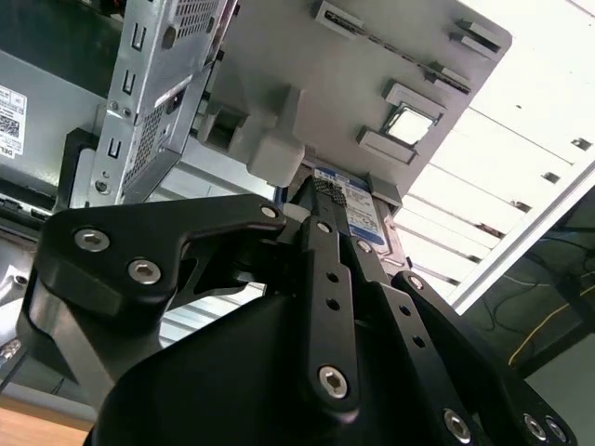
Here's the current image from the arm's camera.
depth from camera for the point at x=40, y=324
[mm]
Estimated at 76 mm.

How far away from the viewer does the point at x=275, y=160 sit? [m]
0.223 m, roughly.

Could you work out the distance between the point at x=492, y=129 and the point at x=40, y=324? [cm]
Roughly 38.6 cm in a straight line.

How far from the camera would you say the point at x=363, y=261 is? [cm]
11.7 cm, roughly.

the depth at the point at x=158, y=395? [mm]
The depth is 55 mm.

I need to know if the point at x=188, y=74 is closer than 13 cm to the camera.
no

